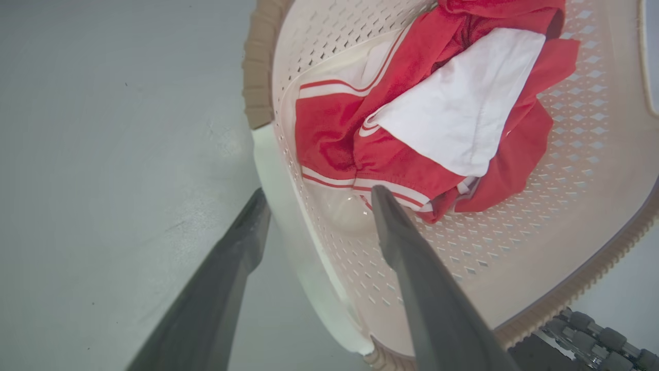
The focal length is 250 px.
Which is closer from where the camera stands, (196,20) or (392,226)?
(392,226)

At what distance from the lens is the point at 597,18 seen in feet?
0.639

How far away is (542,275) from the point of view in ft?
0.612

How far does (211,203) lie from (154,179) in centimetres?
5.7

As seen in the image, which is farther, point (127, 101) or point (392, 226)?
point (127, 101)

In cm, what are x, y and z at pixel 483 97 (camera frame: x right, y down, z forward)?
(14.7, -7.5, 23.7)

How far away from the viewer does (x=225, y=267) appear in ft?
0.231

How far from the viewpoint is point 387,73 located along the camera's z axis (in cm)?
23.7

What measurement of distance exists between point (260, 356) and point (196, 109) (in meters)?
0.289

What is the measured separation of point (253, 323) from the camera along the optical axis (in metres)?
0.283

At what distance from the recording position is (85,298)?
0.225 metres

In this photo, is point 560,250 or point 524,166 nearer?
point 560,250

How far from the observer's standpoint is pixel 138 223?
235mm

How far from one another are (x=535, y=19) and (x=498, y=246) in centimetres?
19.7

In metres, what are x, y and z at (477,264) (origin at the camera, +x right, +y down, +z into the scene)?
(0.128, 0.075, 0.215)

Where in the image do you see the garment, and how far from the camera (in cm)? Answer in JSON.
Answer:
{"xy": [437, 113], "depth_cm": 23.5}

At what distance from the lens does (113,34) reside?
0.209m

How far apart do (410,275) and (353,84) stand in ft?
0.666
